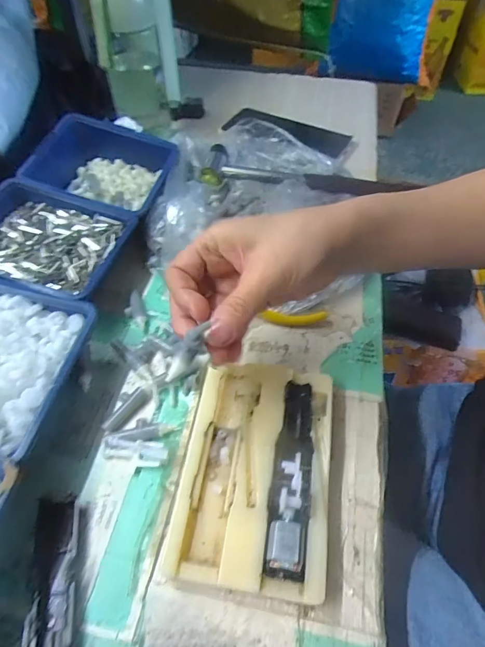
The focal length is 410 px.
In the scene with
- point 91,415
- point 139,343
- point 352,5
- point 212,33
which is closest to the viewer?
point 91,415

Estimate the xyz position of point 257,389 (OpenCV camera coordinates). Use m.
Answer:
(0.010, 0.046, 0.288)

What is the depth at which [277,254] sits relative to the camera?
22.7 centimetres

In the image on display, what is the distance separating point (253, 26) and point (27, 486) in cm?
78.5

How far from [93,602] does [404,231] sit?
0.288 meters

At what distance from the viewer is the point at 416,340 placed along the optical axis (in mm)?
657

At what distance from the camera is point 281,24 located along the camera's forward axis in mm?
717

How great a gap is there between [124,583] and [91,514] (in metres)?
0.045

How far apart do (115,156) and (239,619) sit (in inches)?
17.05

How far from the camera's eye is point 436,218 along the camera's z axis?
0.902 ft

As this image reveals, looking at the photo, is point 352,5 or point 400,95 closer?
point 352,5

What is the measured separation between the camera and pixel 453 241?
284 mm

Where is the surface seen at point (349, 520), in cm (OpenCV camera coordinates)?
(6.7, 12.3, 25.5)

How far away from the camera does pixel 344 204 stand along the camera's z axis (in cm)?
25.0

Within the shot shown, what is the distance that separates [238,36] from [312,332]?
2.165 ft

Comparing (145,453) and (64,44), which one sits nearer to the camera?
(145,453)

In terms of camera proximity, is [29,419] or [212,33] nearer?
[29,419]

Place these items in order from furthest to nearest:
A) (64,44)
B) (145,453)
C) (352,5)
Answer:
1. (352,5)
2. (64,44)
3. (145,453)

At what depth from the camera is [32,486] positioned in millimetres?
260

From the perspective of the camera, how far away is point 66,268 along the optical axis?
335 mm

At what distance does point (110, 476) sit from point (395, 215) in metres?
0.250

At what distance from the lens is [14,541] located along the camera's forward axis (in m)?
0.247

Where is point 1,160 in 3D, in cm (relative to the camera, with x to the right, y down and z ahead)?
(-24.1, -16.3, 40.8)
